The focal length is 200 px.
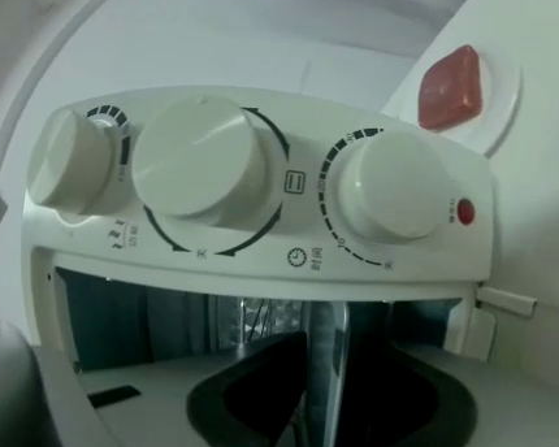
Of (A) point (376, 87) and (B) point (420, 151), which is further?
(A) point (376, 87)

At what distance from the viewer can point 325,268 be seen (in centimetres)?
6.3

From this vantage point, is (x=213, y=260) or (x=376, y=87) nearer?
(x=213, y=260)

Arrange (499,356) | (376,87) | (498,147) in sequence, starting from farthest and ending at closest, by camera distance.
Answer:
(376,87), (498,147), (499,356)

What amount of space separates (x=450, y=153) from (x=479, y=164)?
2.3 centimetres

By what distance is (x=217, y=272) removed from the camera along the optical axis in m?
0.065

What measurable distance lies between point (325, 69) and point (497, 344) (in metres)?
0.561

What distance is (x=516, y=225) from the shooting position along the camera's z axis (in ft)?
0.197

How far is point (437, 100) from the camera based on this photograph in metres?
0.115

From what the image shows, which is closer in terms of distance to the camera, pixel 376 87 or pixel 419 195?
pixel 419 195

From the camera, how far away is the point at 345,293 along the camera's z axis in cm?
7.2

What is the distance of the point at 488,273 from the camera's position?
0.061m

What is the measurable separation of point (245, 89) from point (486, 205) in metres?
0.124

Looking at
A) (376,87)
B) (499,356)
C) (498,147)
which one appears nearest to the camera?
(499,356)

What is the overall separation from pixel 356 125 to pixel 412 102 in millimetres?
193

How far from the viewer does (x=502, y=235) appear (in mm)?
69

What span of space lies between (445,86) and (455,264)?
0.486ft

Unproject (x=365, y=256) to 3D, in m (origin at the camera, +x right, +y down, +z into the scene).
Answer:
(0.030, 0.011, 0.063)

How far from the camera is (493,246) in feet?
0.246

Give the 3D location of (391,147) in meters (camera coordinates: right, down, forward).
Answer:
(0.034, -0.025, 0.054)

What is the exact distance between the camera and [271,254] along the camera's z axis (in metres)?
0.064

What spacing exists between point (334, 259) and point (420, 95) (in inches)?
7.49

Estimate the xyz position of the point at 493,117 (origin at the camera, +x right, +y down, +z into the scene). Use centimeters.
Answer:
(13.2, -7.7, 7.2)
